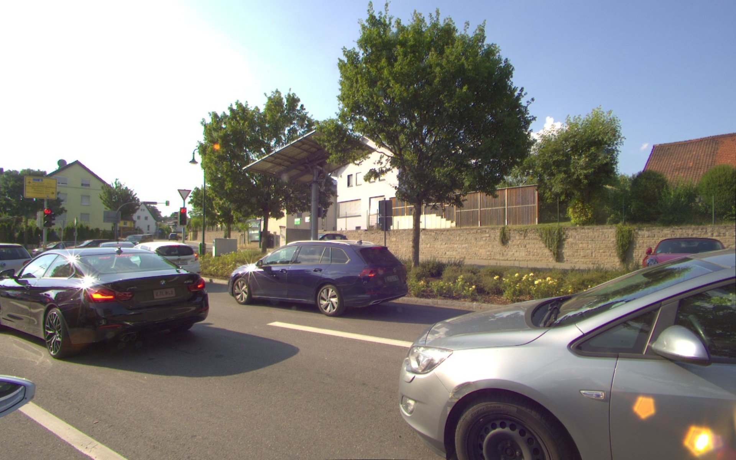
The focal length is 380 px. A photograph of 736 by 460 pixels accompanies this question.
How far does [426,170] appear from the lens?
12.6m

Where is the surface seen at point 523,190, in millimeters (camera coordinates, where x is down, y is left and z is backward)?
(-2964, -10258, -24933)

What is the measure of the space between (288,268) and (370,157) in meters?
5.05

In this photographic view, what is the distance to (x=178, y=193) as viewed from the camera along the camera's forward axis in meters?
24.6

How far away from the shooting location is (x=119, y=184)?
53869 mm

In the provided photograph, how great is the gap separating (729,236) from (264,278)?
1900cm

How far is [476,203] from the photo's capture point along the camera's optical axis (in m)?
27.5

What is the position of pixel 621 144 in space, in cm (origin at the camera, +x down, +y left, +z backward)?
(-490, -1393, -2067)

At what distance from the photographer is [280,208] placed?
18.0m

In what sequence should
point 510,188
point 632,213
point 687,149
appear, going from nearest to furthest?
point 632,213
point 510,188
point 687,149

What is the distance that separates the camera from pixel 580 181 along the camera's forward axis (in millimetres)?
20784

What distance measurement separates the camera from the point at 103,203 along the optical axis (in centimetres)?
6119

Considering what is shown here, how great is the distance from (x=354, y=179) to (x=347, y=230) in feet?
29.1

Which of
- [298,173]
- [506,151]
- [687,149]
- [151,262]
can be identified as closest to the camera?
[151,262]

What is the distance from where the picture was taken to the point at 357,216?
41.7m

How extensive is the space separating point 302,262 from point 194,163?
1763 centimetres

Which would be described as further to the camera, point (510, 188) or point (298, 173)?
point (510, 188)

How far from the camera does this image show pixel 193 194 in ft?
97.1

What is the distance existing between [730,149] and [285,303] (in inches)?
1601

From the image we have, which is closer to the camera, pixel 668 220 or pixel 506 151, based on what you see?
pixel 506 151

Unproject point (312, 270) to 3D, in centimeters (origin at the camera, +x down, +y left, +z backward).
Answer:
(65, 113, -767)

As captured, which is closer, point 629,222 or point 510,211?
point 629,222

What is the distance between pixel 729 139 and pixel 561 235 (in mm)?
25624
